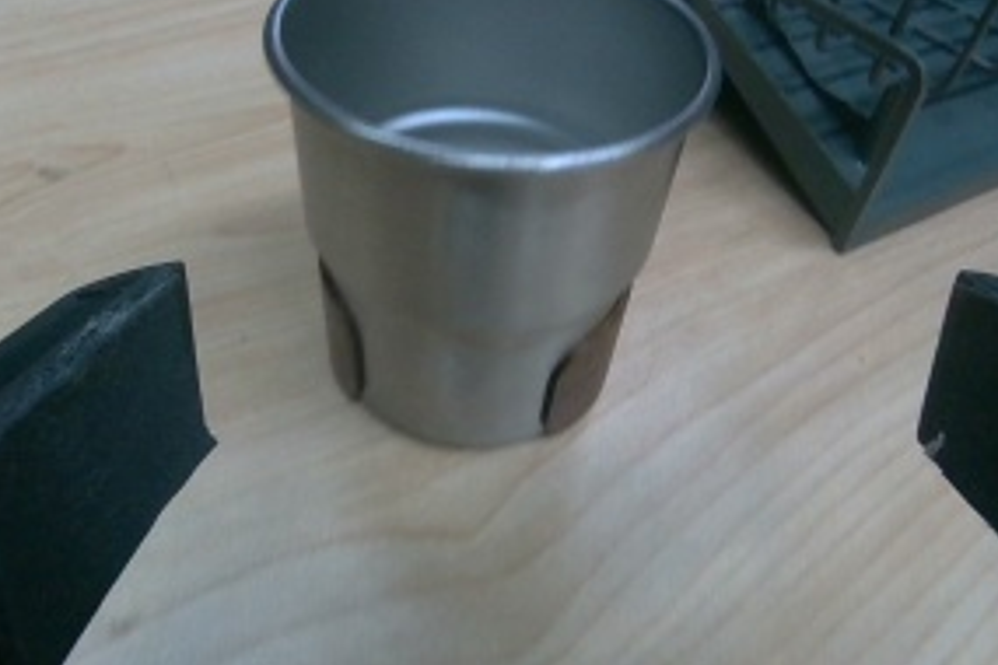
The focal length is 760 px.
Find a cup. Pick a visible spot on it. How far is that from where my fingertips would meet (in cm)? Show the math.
Where the fingertips would meet: at (555, 323), depth ≈ 11.4 cm
Cup: at (499, 71), depth ≈ 17.9 cm
Ahead = object depth - fingertip depth = 17.9 - 11.4 = 6.5 cm
Right of the fingertips ≈ -0.8 cm
Down from the fingertips ≈ -5.5 cm
Straight-line distance = sqrt(ahead^2 + right^2 + down^2) = sqrt(6.5^2 + (-0.8)^2 + (-5.5)^2) = 8.6 cm
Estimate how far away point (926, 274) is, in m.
0.22
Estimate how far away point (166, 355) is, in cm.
7.9
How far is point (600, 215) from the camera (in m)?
0.12
